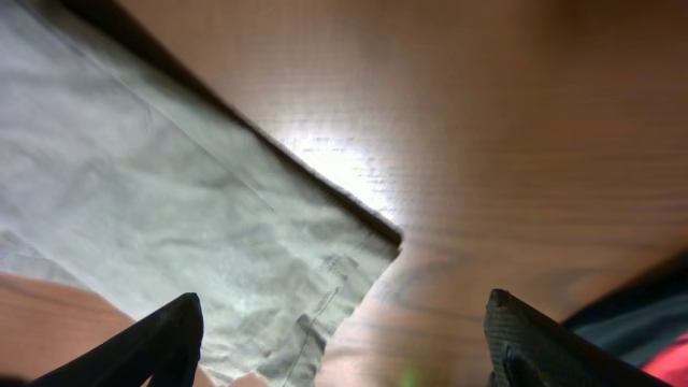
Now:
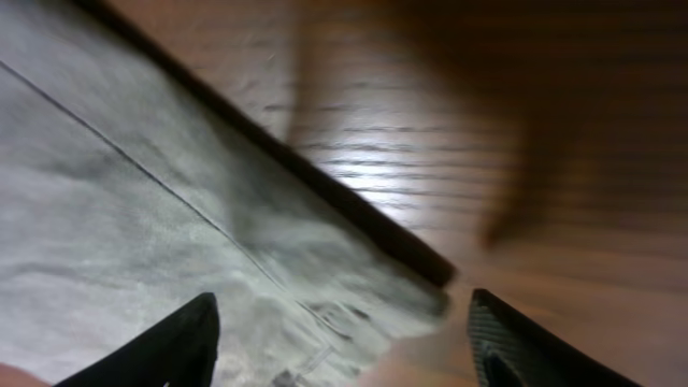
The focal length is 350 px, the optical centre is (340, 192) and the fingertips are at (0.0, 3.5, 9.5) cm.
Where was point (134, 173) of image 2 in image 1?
[239, 185]
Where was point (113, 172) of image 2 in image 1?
[228, 185]
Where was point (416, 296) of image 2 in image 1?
[380, 244]
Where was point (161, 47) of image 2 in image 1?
[254, 124]
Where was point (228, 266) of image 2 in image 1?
[278, 236]
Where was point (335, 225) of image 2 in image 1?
[338, 208]
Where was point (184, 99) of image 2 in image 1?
[265, 150]
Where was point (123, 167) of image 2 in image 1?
[233, 182]
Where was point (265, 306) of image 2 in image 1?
[296, 264]
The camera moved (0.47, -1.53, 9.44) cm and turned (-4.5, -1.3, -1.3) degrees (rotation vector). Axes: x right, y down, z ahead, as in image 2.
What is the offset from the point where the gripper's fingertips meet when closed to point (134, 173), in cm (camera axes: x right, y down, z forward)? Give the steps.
In image 1: (239, 185)
Lens distortion: small
With the camera's turn undone = (239, 185) rotated by (4.5, 1.3, 1.3) degrees = (248, 155)
Shift in x = 248 - 134 = 114 px
Pixels from centre = 248 - 340 = -92 px
Depth = (focal length * move right - pixels from centre * move ahead) / shift = (350 * 0.47 - (-92) * 9.44) / 114 = (164.5 - (-868.48)) / 114 = 1032.98 / 114 = 9.1 cm
Right of the camera = (x - centre x) * depth / focal length = (134 - 340) * 9.1 / 350 = -5.4 cm
Down from the camera = (y - centre y) * depth / focal length = (173 - 192) * 9.1 / 350 = -0.5 cm
From the fingertips = (right, down, depth) - fingertips = (-5.4, -0.5, 9.1) - (0.0, 3.5, 9.5) = (-5.4, -4.0, -0.4) cm
Would the fingertips close on that exact spot? no
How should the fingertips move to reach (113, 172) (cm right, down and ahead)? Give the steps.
In image 1: (228, 185)
Lens distortion: small
With the camera's turn undone = (228, 185) rotated by (4.5, 1.3, 1.3) degrees = (237, 155)
Shift in x = 237 - 113 = 124 px
Pixels from centre = 237 - 340 = -103 px
Depth = (focal length * move right - pixels from centre * move ahead) / shift = (350 * 0.47 - (-103) * 9.44) / 124 = (164.5 - (-972.32)) / 124 = 1136.82 / 124 = 9.2 cm
Right of the camera = (x - centre x) * depth / focal length = (113 - 340) * 9.2 / 350 = -6.0 cm
Down from the camera = (y - centre y) * depth / focal length = (172 - 192) * 9.2 / 350 = -0.5 cm
From the fingertips = (right, down, depth) - fingertips = (-6.0, -0.5, 9.2) - (0.0, 3.5, 9.5) = (-6.0, -4.0, -0.3) cm
Would the fingertips close on that exact spot? no
